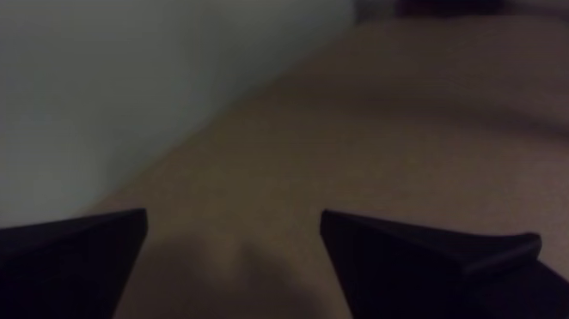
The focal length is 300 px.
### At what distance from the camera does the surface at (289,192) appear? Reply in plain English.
Looks like 272mm.

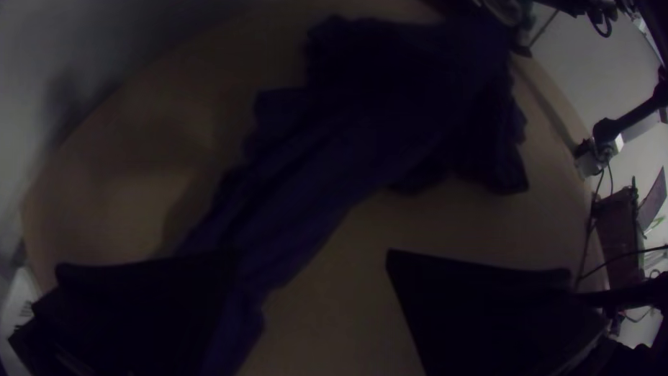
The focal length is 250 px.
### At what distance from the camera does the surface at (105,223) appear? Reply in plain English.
Looks like 188mm.

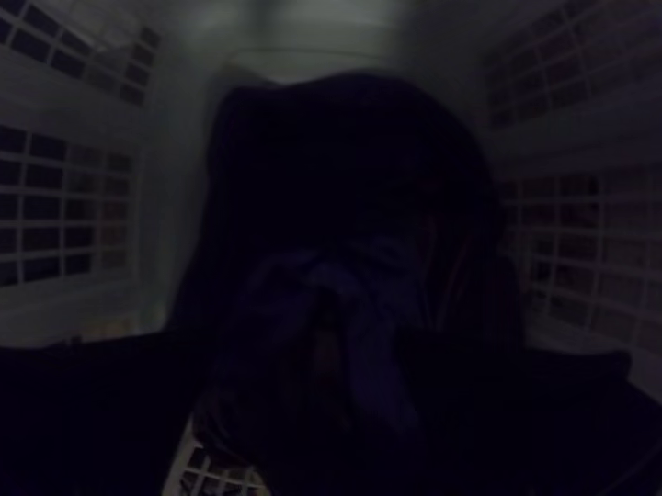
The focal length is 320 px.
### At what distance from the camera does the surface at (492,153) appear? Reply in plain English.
Looks like 257mm.

